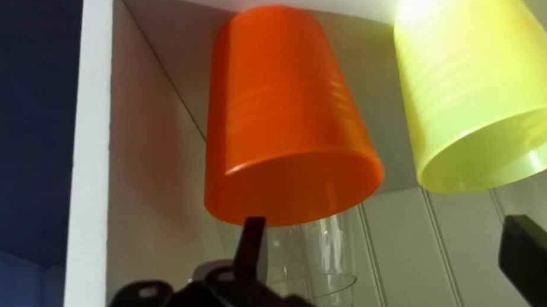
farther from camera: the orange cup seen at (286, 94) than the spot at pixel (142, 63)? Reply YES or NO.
NO
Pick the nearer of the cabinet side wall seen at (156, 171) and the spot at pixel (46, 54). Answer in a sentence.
The cabinet side wall seen at (156, 171) is nearer the lens.
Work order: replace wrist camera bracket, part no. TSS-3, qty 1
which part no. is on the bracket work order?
The part number is TSS-3.
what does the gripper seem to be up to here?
It looks like it's reaching in among the cups on a shelf, perhaps to pick up or place one.
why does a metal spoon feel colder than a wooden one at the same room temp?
Metal conducts heat away from your hand faster than wood does.
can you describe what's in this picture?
An orange cup, a yellow cup and some clear glassware sit in a white cupboard or shelf unit, with dark gripper parts at the bottom and right edges.
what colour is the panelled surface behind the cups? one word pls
White
